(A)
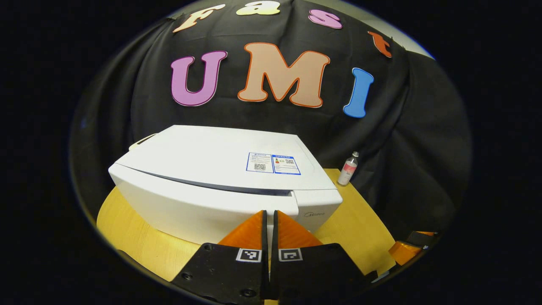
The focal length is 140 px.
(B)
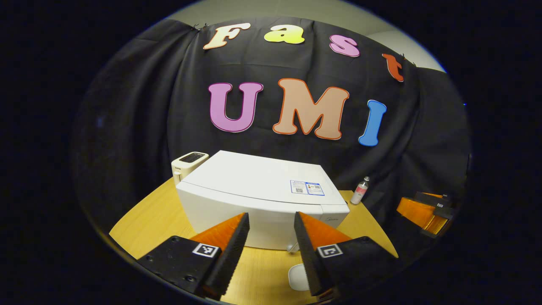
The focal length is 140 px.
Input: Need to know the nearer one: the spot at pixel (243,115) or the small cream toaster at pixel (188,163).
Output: the small cream toaster at pixel (188,163)
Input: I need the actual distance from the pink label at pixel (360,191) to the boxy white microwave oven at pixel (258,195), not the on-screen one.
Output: 55 cm
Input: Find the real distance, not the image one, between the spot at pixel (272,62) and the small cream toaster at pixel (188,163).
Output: 68 cm
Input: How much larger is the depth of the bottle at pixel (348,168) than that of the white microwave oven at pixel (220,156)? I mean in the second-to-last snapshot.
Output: 28 cm
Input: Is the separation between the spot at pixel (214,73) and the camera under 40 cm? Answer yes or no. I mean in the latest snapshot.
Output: no
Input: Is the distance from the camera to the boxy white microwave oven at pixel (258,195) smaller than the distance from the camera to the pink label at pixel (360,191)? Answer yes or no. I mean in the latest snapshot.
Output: yes
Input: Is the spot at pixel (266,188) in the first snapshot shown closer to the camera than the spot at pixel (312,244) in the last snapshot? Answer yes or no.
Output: no
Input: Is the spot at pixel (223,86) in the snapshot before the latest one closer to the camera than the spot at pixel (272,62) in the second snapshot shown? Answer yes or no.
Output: yes
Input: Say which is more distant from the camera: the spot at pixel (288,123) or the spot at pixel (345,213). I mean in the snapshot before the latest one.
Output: the spot at pixel (288,123)
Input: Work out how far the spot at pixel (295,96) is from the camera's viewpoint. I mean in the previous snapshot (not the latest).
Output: 49 cm
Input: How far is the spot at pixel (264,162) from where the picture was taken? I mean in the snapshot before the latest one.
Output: 22 cm
